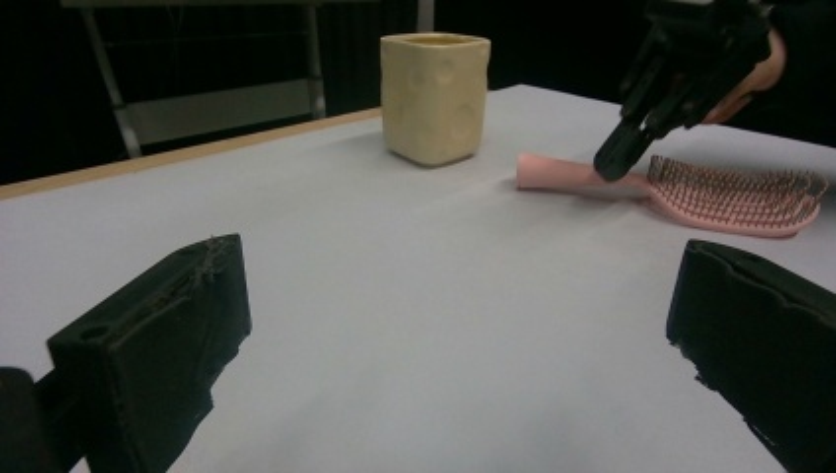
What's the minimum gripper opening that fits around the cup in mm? 98
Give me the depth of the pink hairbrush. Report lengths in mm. 328
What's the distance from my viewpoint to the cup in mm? 358
